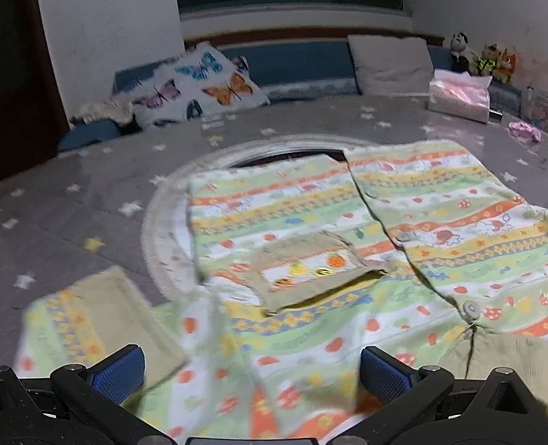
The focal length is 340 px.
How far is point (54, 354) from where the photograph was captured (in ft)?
0.531

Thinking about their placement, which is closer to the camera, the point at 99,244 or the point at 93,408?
the point at 93,408

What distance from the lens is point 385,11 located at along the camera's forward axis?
244.2cm

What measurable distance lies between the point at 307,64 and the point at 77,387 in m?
2.033

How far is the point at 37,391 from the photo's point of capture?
7.0 centimetres

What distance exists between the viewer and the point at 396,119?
50.5 cm

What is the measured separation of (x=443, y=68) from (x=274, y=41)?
120.8 centimetres

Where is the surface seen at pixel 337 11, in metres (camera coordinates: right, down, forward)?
(0.531, -1.725, 2.290)

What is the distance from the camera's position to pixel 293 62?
5.915 ft

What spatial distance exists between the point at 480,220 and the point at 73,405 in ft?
1.004

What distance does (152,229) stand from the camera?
281 millimetres

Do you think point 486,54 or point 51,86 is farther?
point 486,54

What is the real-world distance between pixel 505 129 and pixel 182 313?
632 mm

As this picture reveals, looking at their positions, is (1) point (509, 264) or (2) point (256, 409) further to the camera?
(1) point (509, 264)

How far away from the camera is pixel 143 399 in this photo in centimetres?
14.1

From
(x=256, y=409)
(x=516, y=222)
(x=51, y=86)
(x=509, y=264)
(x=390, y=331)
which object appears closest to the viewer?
(x=256, y=409)

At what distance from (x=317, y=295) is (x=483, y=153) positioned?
1.188 feet

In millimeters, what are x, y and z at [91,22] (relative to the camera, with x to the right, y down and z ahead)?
(-985, -1178, 1436)

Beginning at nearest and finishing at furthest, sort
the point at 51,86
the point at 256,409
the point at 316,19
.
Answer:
the point at 256,409, the point at 51,86, the point at 316,19

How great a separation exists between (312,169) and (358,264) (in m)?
0.156

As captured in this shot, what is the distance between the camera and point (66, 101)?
63.15 inches

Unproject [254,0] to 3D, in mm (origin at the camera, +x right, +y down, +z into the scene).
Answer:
(-119, -1787, 2232)

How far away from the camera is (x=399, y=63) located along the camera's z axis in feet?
5.960
